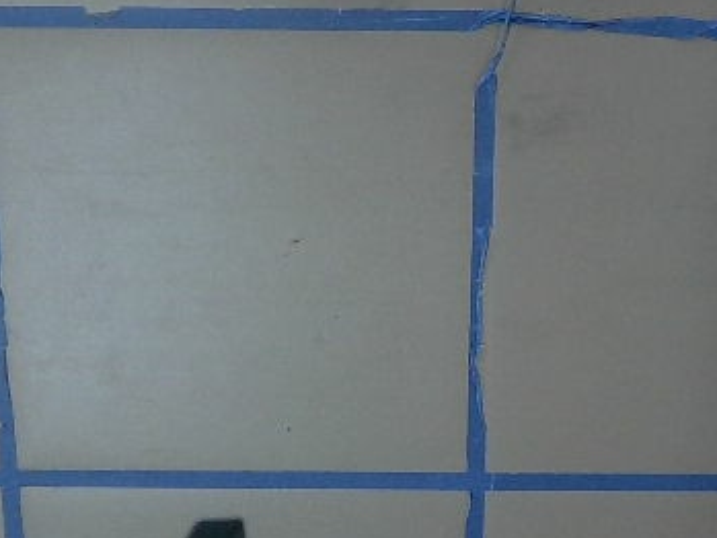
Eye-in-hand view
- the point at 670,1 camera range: 0.433 m.
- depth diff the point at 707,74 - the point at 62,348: -0.072 m.
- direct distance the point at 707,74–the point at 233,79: 0.229 m.
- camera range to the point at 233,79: 0.464 m.
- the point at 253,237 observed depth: 0.486 m.
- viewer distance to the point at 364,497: 0.521 m.
